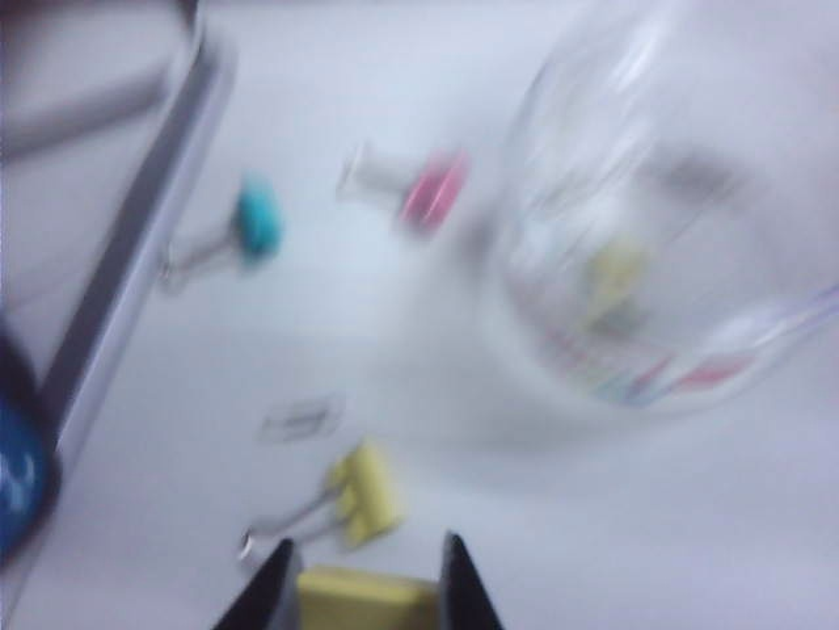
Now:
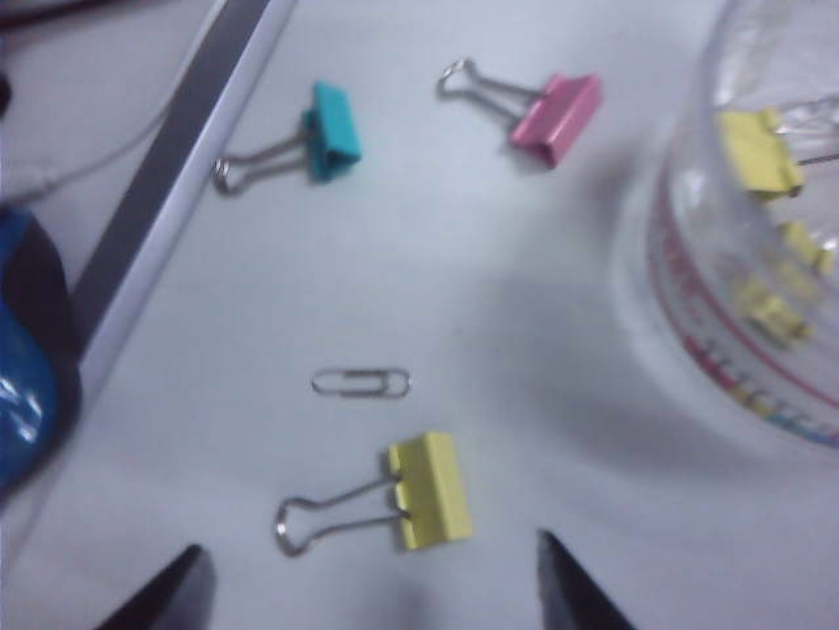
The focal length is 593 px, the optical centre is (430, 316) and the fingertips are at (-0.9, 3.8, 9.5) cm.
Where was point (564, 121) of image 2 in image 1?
[436, 201]
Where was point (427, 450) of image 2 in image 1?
[364, 455]
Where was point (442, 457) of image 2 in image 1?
[376, 460]
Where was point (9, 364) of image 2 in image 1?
[4, 442]
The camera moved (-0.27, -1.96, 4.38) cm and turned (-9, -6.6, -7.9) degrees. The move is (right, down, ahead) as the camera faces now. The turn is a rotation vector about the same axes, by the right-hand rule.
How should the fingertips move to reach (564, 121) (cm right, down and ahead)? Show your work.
Match in image 1: (436, 201)
Lens distortion: small
With the camera's turn undone = (436, 201) rotated by (9, 6.6, 7.9) degrees = (530, 106)
Shift in x = 530 - 564 = -34 px
Pixels from centre = 530 - 430 = 100 px
Depth = (focal length · move right - pixels from centre · move ahead) / shift = (593 · (-0.27) - 100 · 4.38) / (-34) = (-160.11 - 438) / (-34) = -598.11 / (-34) = 17.6 cm
Right of the camera = (x - centre x) · depth / focal length = (564 - 430) · 17.6 / 593 = 4.0 cm
Down from the camera = (y - centre y) · depth / focal length = (121 - 316) · 17.6 / 593 = -5.8 cm
Offset = (right, down, depth) - fingertips = (4.0, -5.8, 17.6) - (-0.9, 3.8, 9.5) = (4.9, -9.6, 8.1) cm
Between the fingers? no
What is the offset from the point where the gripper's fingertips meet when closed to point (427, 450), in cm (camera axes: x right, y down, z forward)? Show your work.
Match in image 1: (364, 455)
Lens distortion: small
With the camera's turn undone = (364, 455) rotated by (9, 6.6, 7.9) degrees = (422, 354)
Shift in y = 354 - 450 = -96 px
Pixels from centre = 354 - 316 = 38 px
Depth = (focal length · move down - pixels from centre · move ahead) / shift = (593 · (-1.96) - 38 · 4.38) / (-96) = (-1162.28 - 166.44) / (-96) = -1328.72 / (-96) = 13.8 cm
Right of the camera = (x - centre x) · depth / focal length = (427 - 430) · 13.8 / 593 = -0.1 cm
Down from the camera = (y - centre y) · depth / focal length = (450 - 316) · 13.8 / 593 = 3.1 cm
Offset = (right, down, depth) - fingertips = (-0.1, 3.1, 13.8) - (-0.9, 3.8, 9.5) = (0.8, -0.7, 4.3) cm
Between the fingers? no
